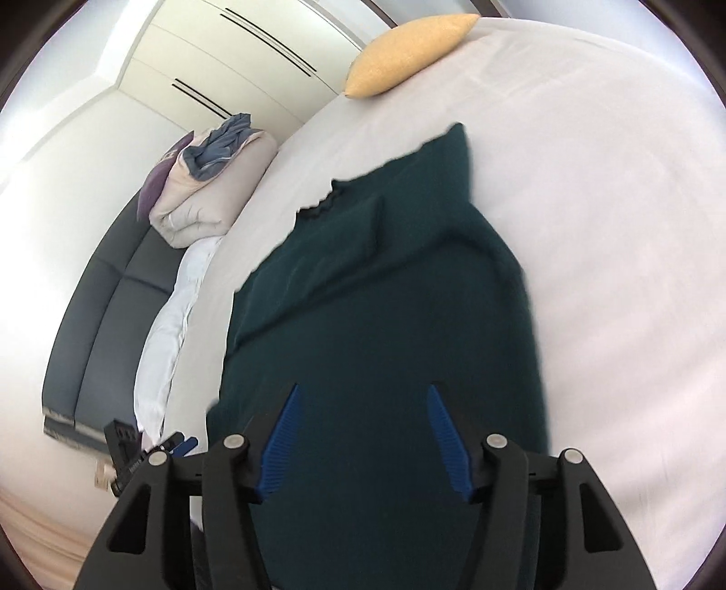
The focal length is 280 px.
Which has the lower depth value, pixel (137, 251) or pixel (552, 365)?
pixel (552, 365)
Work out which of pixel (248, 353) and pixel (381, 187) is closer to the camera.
pixel (381, 187)
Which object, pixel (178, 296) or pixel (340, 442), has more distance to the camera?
pixel (178, 296)
